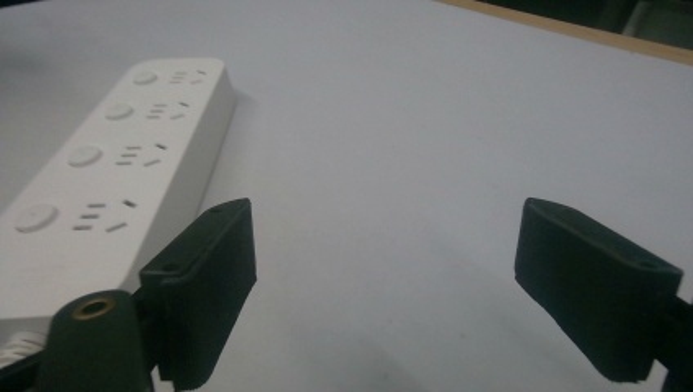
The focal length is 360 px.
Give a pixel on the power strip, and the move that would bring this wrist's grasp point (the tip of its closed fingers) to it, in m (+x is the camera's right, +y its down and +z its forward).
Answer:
(107, 155), offset (-0.134, -0.027, 0.072)

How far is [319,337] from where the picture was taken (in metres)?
0.148

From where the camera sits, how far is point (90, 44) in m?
0.369

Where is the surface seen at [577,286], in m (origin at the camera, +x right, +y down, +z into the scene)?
(0.050, 0.020, 0.077)

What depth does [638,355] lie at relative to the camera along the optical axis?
67 mm

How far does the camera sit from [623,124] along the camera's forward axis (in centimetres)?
25.9

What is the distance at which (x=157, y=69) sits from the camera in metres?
0.254

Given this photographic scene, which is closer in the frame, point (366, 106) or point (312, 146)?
point (312, 146)

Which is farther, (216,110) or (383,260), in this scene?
(216,110)

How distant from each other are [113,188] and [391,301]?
140 millimetres

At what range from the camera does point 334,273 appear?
0.170 metres

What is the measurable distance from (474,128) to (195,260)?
0.232 meters

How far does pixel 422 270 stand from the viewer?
0.171 metres

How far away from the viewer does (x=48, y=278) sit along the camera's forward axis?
132mm

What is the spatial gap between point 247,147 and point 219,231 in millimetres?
171

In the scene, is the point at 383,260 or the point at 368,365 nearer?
the point at 368,365

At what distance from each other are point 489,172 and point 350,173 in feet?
0.284

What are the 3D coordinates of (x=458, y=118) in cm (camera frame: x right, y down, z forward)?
(8.4, -5.8, 26.5)
